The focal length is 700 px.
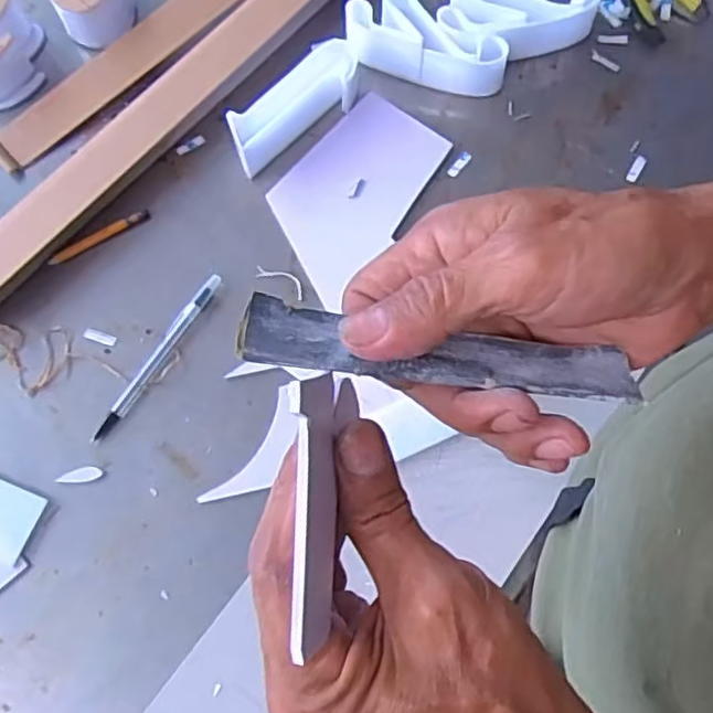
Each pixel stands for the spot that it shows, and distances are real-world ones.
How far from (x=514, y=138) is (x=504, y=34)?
0.084m

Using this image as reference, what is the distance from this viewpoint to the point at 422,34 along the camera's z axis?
57.2 cm

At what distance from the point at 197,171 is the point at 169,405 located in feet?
0.665

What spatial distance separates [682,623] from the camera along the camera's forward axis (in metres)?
0.272

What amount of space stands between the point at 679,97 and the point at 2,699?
69.1 centimetres

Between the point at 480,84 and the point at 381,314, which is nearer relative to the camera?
the point at 381,314

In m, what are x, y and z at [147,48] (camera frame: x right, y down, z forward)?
(-0.179, -0.264, 0.599)

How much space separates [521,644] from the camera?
21.3 cm

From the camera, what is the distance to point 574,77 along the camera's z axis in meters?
0.608

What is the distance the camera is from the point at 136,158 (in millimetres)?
581

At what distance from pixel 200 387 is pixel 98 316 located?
10.0 cm

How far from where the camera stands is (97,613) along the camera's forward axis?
1.554 ft

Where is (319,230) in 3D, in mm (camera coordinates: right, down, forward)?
(-29, -101, 556)

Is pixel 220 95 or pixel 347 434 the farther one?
pixel 220 95

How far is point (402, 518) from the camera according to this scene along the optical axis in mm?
225

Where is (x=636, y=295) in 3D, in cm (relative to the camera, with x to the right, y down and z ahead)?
(8.9, -1.9, 22.1)

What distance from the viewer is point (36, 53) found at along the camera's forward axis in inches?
24.25

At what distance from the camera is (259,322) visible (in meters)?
0.239

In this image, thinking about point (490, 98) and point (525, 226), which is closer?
point (525, 226)

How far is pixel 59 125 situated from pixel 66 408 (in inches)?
9.83

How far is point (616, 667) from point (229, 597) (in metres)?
0.263
